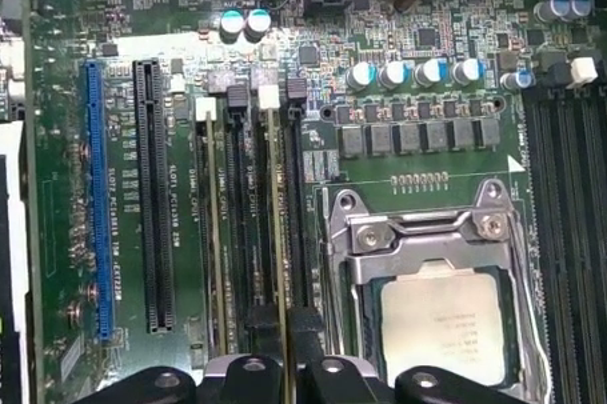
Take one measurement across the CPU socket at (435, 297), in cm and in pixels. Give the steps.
Real size ≈ 7.5 cm
Opposite edges: (327, 304), (530, 291)
Apparent size = √((530 − 327)² + (304 − 291)²) = 203 px
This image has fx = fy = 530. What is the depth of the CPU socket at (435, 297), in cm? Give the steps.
Depth = focal length × real size / apparent size = 530 × 7.5 / 203 = 19.6 cm
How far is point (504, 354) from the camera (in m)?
0.18
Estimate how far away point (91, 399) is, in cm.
9.7
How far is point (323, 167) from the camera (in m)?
0.19
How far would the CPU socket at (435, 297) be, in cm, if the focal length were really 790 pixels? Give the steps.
Depth = focal length × real size / apparent size = 790 × 7.5 / 203 = 29.2 cm
